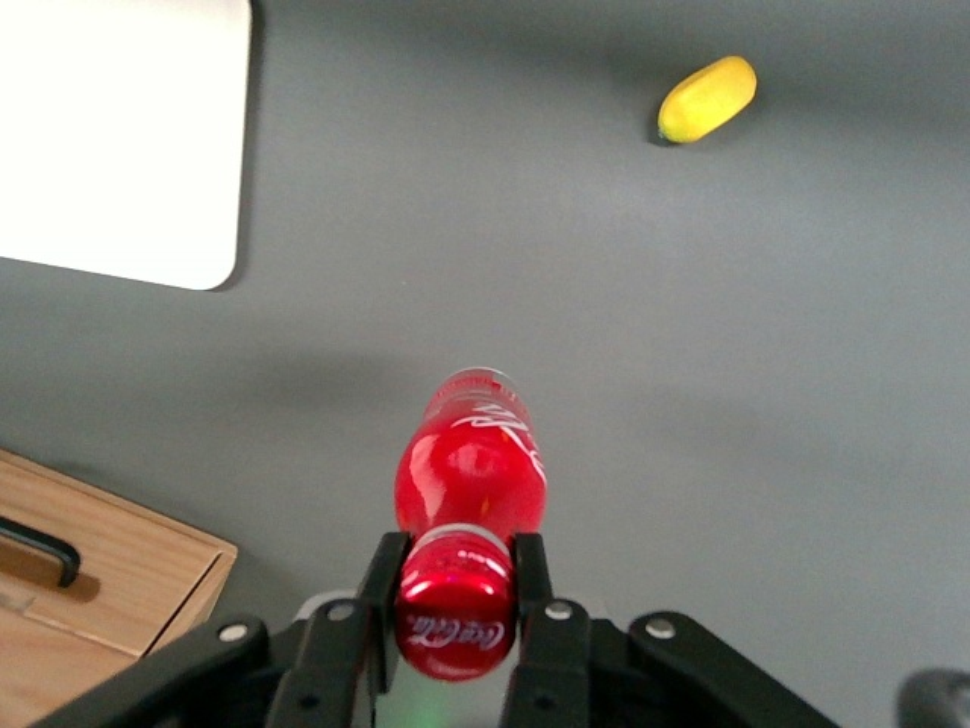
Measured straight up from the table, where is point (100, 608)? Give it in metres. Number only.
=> 0.141
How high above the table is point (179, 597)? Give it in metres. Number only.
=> 0.099
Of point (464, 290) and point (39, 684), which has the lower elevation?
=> point (464, 290)
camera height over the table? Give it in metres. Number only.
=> 0.549
